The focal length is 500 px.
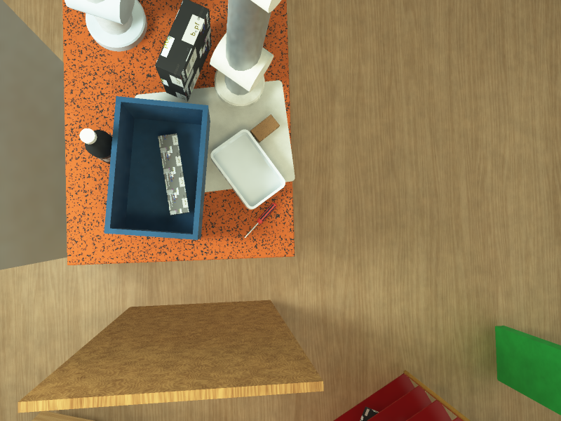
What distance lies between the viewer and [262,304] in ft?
6.592

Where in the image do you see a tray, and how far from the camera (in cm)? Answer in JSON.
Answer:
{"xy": [247, 169], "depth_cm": 128.0}

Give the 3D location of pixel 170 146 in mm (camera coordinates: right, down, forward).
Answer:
(-269, -158, 1221)

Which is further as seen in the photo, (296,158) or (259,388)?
(296,158)

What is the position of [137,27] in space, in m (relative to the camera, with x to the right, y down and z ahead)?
(-0.353, -0.452, 1.230)

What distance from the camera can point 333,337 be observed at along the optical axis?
2160mm

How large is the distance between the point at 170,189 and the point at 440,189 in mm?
1424

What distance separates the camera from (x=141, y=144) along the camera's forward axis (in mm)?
1251

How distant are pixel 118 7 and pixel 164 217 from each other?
1.613 feet

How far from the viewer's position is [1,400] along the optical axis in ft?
6.554

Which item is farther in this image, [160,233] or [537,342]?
[537,342]

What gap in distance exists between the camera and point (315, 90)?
2.188 m

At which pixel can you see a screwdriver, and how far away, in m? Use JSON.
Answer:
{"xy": [264, 215], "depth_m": 1.270}

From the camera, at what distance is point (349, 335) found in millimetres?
2169

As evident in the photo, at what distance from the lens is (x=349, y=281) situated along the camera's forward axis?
2177mm

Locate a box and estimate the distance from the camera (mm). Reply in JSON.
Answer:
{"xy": [264, 128], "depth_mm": 1268}

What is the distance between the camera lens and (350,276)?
2178mm

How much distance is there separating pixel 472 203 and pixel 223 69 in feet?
5.131

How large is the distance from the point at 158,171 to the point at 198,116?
188mm

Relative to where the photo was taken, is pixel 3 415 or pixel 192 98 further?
pixel 3 415
